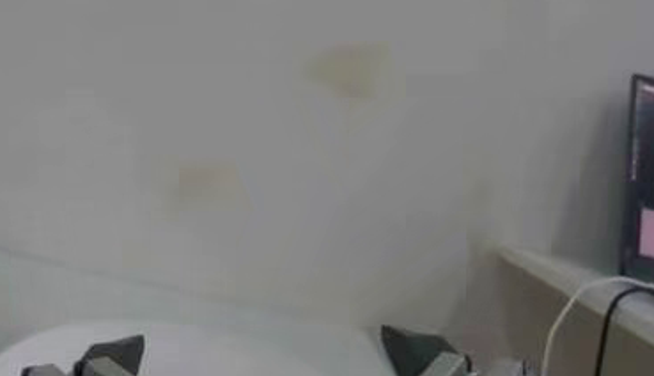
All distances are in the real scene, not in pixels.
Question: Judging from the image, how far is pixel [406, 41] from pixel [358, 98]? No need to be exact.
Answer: 9 cm.

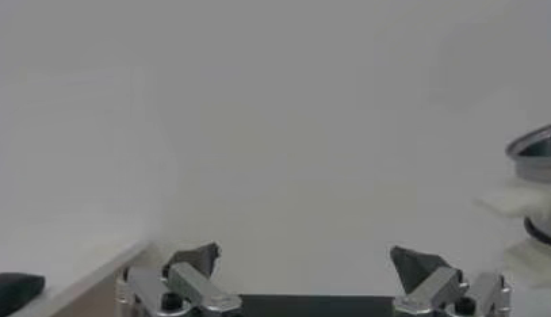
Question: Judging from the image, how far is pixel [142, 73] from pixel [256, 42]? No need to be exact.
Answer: 17 cm.

